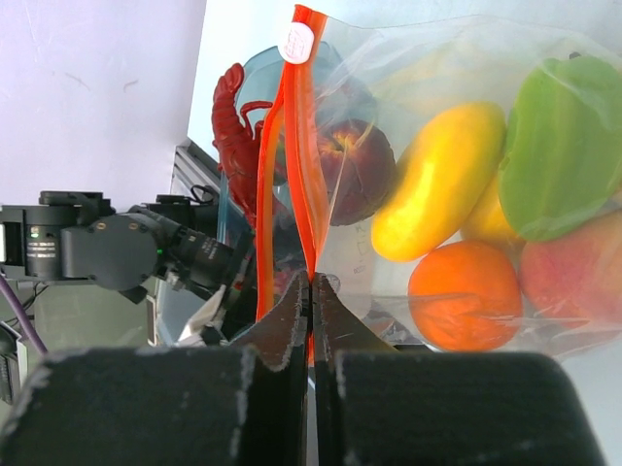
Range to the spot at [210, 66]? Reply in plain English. The camera is separated from the spot at [210, 66] by 74 cm.
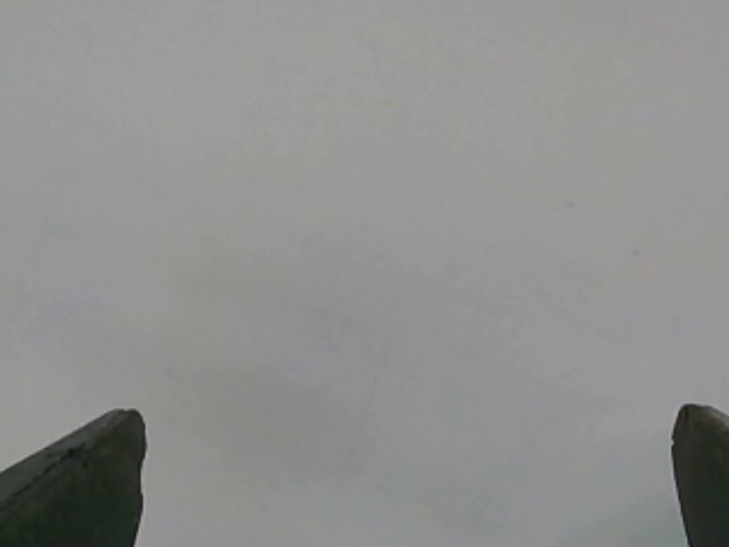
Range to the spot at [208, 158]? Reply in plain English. The camera is separated from the spot at [208, 158] by 42 cm.
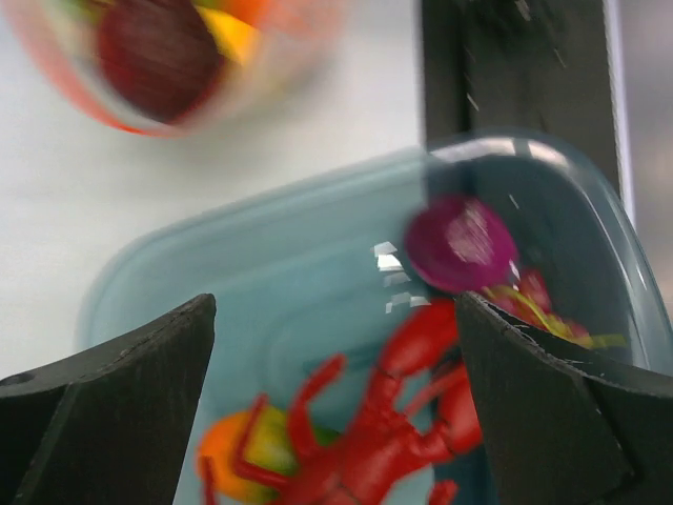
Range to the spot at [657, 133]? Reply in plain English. The camera is separated from the spot at [657, 133] by 35 cm.
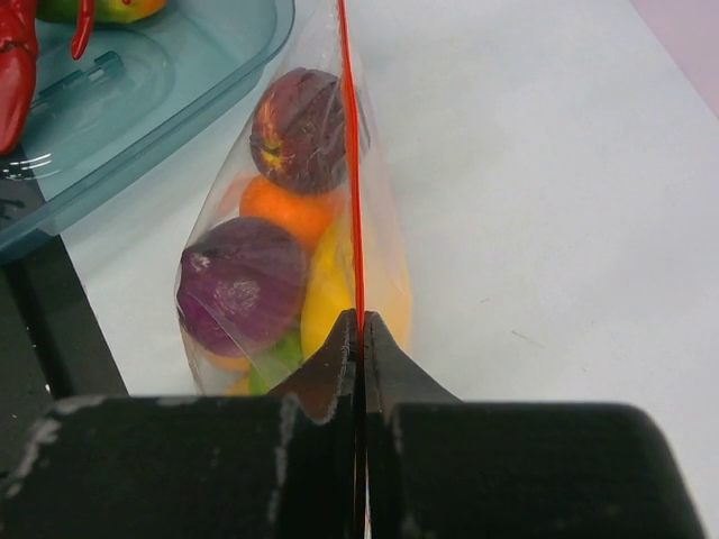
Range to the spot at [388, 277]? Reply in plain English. The camera is separated from the spot at [388, 277] by 37 cm.
